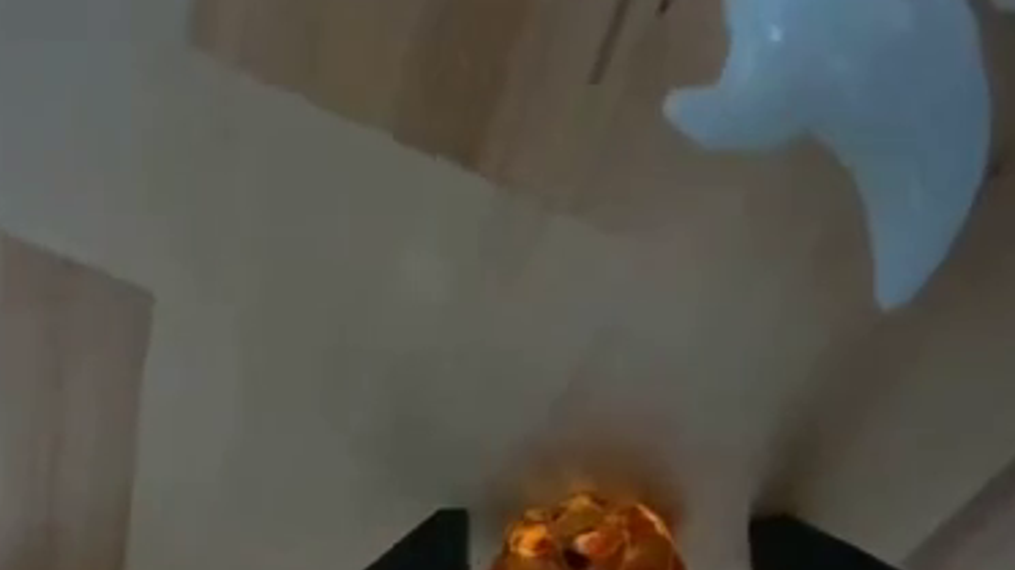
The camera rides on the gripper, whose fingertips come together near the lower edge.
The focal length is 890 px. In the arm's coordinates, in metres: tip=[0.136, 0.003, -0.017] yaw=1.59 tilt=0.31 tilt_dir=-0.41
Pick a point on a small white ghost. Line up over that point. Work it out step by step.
Small white ghost: pixel (855, 69)
Where the gripper would land: (655, 562)
Offset right in the image ≈ 0.013 m
Offset up in the image ≈ 0.062 m
Image right, in the arm's axes = (cos(yaw), sin(yaw)) = (cos(1.59), sin(1.59)) = (-0.019, 1.000)
Image up, in the arm's axes = (-sin(yaw), cos(yaw)) = (-1.000, -0.019)
Move = offset right · image right + offset up · image up = 0.013 · (-0.019, 1.000) + 0.062 · (-1.000, -0.019) = (-0.062, 0.012) m
Target = tip + move = (0.136, 0.003) + (-0.062, 0.012) = (0.074, 0.015) m
Distance to move = √((-0.062)² + 0.012²) = 0.063 m
Already lined up (within 0.02 m)? 0.063 ≥ 0.02, so no
